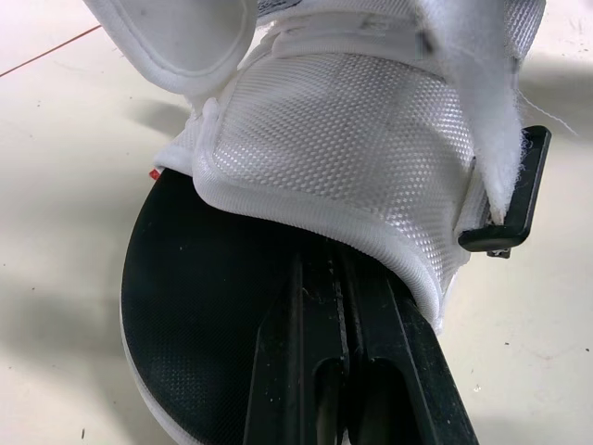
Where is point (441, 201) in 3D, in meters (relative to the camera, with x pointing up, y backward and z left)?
(0.004, -0.077, -0.030)

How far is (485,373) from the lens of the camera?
9.1cm

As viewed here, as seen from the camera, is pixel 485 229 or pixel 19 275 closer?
pixel 485 229

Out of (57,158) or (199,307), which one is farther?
(57,158)

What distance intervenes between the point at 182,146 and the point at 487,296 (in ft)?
0.336

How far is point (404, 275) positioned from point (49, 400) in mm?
103

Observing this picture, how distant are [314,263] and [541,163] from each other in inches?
2.09

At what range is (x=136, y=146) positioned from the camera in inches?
6.67

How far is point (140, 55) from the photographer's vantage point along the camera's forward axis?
0.301ft

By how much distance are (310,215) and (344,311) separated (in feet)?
0.061

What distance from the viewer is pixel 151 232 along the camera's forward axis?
0.355 ft

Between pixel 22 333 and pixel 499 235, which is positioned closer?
pixel 499 235

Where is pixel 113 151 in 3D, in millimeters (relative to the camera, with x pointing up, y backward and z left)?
(33, -167, 85)

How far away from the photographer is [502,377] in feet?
0.297

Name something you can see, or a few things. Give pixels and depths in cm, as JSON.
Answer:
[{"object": "padded strap", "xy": [177, 36], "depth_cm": 9.6}, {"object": "footbed", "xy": [194, 279], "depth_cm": 9.6}]

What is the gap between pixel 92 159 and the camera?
0.163m

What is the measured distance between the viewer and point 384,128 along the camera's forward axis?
7.7cm

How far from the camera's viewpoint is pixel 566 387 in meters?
0.090
